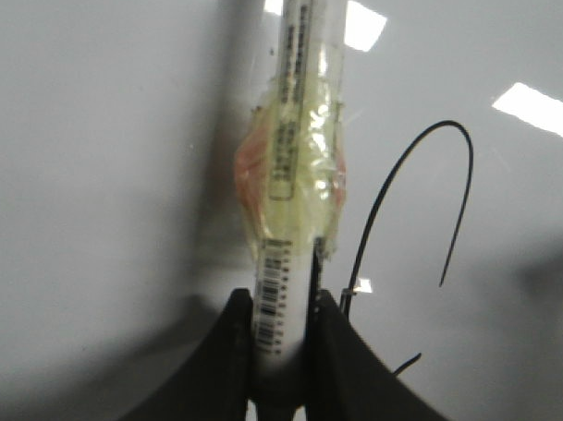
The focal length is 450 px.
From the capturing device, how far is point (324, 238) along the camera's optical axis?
0.324ft

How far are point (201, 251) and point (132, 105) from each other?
0.044 metres

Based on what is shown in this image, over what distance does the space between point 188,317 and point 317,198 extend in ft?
0.194

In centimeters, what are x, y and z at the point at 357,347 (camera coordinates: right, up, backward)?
(1.4, -2.6, -8.7)

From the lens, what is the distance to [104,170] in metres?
0.115

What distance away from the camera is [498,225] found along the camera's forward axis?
0.604 ft

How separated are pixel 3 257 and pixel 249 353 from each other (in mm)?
64

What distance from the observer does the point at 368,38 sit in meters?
0.143

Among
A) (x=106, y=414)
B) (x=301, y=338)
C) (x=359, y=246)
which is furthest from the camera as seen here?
(x=359, y=246)

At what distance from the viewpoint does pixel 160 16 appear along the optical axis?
115 mm

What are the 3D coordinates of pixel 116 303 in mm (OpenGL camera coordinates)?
(-43, -24, -121)

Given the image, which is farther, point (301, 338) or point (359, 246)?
point (359, 246)

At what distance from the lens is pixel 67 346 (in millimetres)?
117

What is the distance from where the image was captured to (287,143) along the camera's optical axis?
96 mm

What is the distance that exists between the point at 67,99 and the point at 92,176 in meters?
0.019

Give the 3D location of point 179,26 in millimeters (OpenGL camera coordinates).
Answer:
(-27, 48, -118)

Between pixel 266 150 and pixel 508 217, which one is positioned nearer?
pixel 266 150

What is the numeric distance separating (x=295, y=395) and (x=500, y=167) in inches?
5.07

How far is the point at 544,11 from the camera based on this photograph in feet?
0.567

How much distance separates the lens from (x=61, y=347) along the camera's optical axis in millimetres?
116

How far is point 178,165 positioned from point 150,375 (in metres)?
0.058

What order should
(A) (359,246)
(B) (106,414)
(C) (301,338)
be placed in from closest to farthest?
(C) (301,338)
(B) (106,414)
(A) (359,246)

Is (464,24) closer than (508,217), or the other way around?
(464,24)
